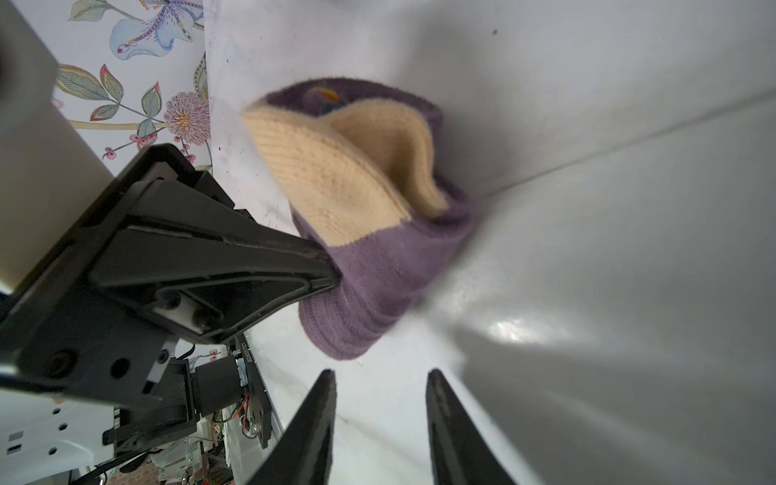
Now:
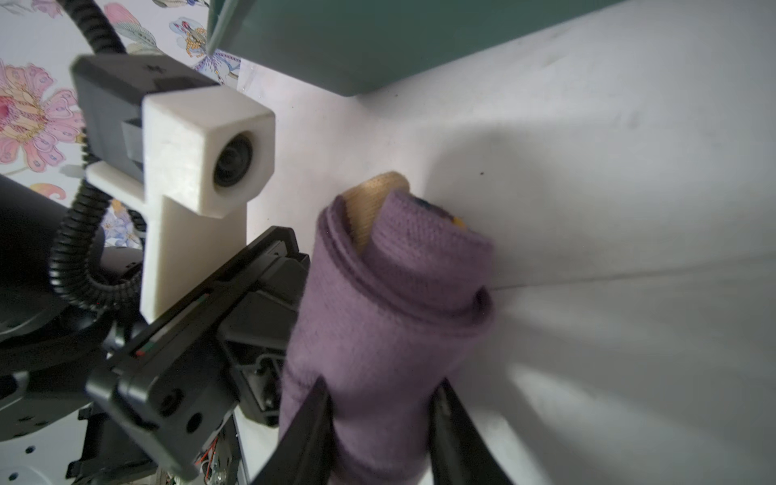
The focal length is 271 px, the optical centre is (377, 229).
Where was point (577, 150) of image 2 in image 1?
out of view
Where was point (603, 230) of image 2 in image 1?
[680, 45]
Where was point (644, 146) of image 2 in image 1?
out of view
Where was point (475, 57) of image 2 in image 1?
out of view
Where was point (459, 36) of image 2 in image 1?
out of view
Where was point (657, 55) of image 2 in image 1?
out of view
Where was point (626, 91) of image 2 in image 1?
out of view
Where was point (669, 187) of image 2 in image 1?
out of view
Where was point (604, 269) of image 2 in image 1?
[681, 107]
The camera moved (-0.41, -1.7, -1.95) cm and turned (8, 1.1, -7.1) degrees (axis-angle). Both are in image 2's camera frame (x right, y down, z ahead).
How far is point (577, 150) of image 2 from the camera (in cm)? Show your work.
Same point in image 1: out of view, so can't triangulate
Depth ≈ 7.8 cm
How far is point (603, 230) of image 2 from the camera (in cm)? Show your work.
Same point in image 1: (680, 45)
Lens distortion: small, but non-square pixels can throw off triangulation
Depth ≈ 7.3 cm
